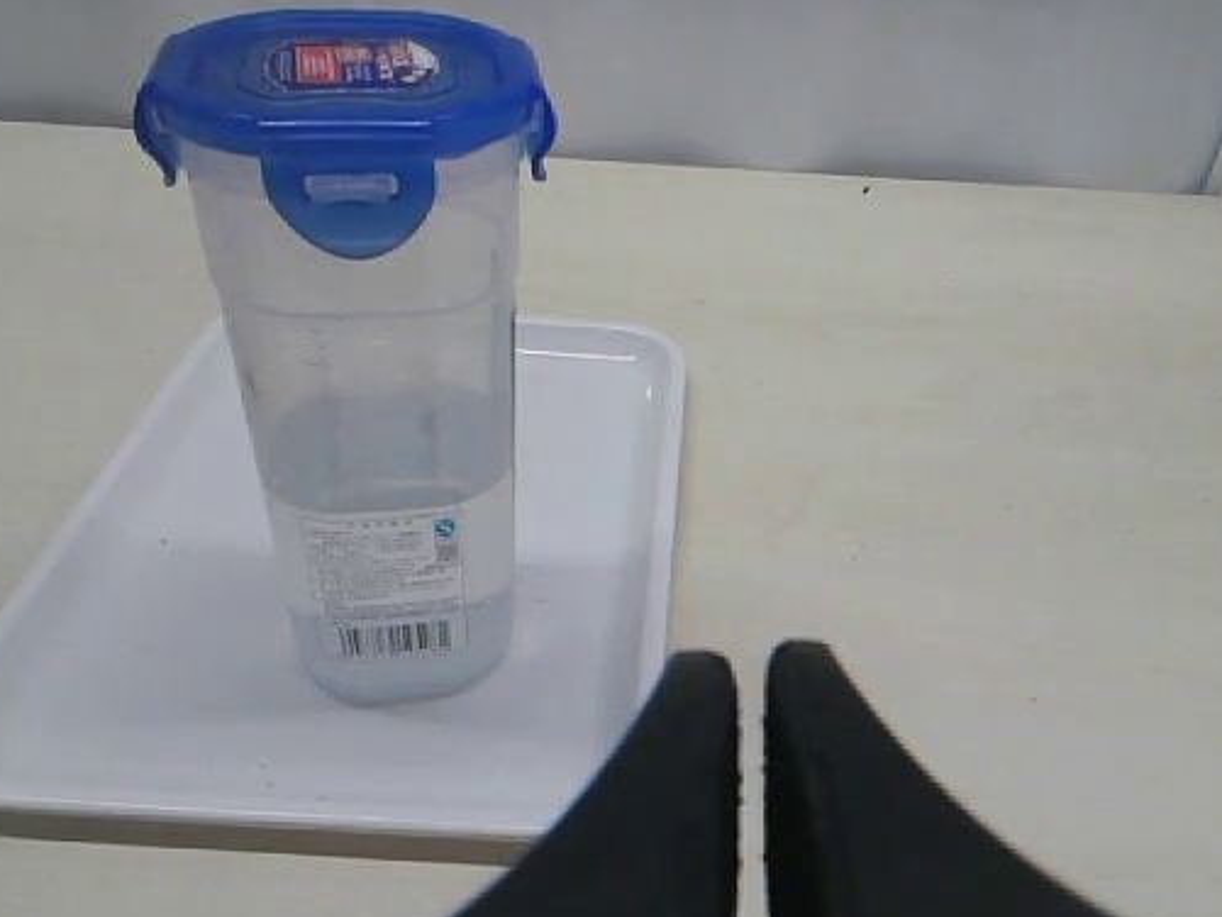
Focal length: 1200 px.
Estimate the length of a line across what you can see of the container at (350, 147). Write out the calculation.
Physical size ≈ 19.4 cm
Edges: (309, 10), (507, 645)
Apparent size = √((507 - 309)² + (645 - 10)²) = 665 px
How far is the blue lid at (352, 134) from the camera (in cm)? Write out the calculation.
Physical size ≈ 9.0 cm
Edges: (135, 134), (554, 134)
Apparent size = 554 - 135 = 419 px
Distance = focal length · physical size / apparent size = 1200 · 9.0 / 419 = 25.8 cm
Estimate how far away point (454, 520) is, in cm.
32.9
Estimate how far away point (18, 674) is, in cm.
35.9
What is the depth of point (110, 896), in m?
0.309
